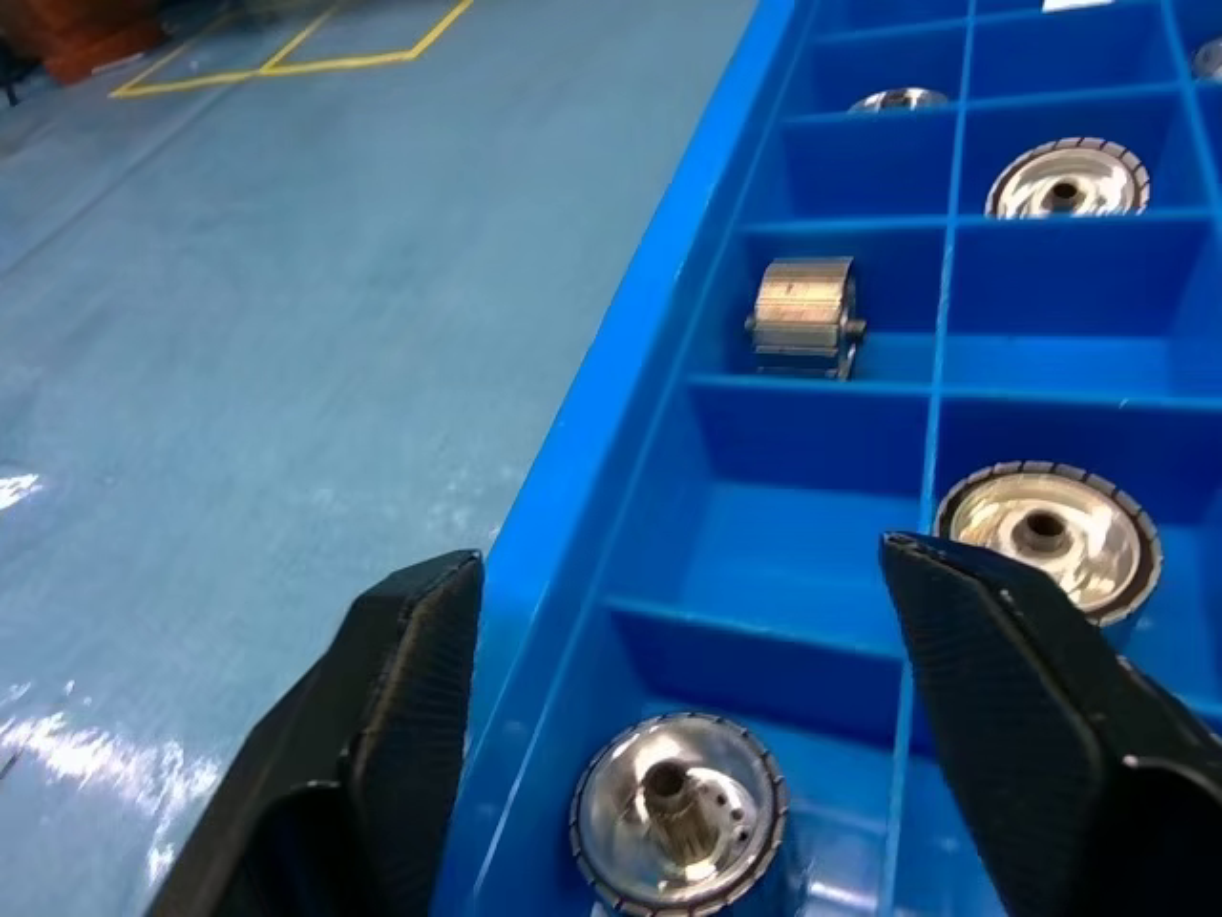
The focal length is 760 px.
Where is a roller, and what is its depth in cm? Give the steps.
Location: (678, 824)
Endpoints: (569, 814), (785, 814)
Apparent span = 785 - 569 = 216 px
Real span ~ 3.6 cm
Distance = focal length * real span / apparent span = 760 * 3.6 / 216 = 12.7 cm
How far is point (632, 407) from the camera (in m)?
0.160
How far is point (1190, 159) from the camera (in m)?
0.190
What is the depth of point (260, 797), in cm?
6.2
